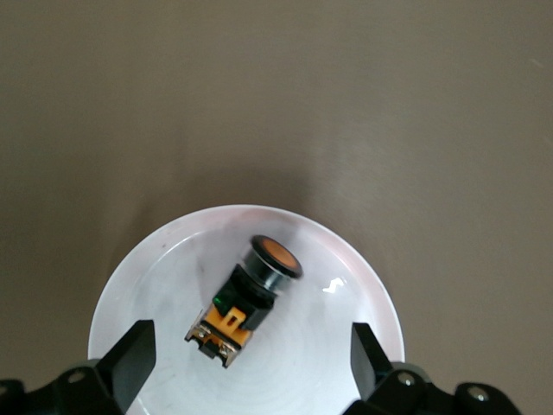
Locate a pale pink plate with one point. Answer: column 324, row 367
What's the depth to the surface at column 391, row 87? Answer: 203 millimeters
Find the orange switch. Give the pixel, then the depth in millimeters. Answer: column 246, row 298, 178 millimeters
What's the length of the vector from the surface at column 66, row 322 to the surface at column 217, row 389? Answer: 108 millimeters
